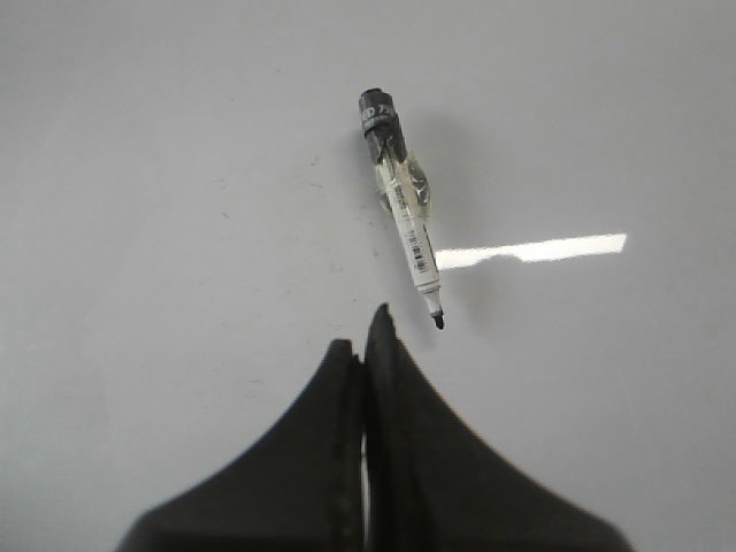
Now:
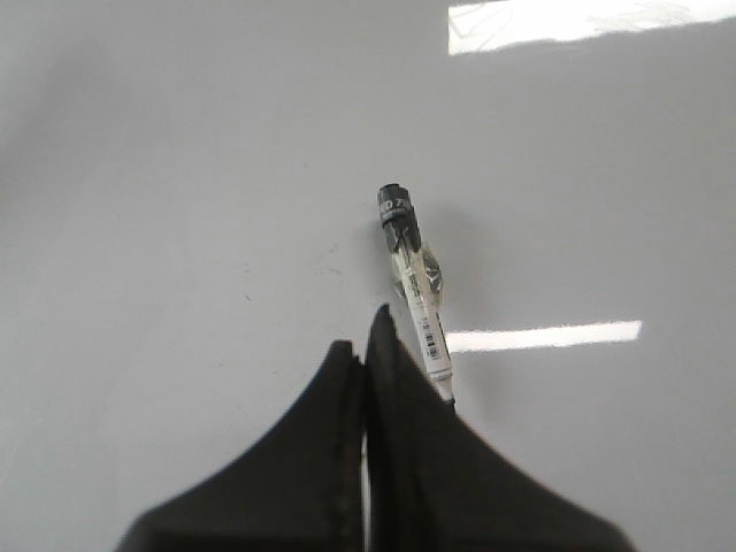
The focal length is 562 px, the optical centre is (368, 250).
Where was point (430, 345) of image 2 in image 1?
[417, 258]
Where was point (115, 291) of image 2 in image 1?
[86, 211]
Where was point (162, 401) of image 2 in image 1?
[145, 323]
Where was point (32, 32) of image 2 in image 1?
out of view
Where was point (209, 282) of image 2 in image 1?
[185, 199]
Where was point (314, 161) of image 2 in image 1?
[290, 66]
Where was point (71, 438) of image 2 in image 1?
[55, 362]
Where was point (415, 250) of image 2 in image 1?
[400, 160]
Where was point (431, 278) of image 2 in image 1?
[418, 190]
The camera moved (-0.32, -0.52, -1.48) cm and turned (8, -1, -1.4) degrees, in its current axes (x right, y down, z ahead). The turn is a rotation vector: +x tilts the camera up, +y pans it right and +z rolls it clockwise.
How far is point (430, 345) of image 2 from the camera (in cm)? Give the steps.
Match in image 1: (417, 258)
Lens distortion: small
With the camera's turn undone = (417, 258) rotated by (-8, 1, 1.4) degrees = (426, 339)
Disparity in y = 339 − 345 = -6 px, too small to triangulate
Depth ≈ 31.8 cm
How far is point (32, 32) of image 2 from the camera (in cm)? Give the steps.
Match in image 1: out of view, so can't triangulate
Depth ≈ 40.5 cm
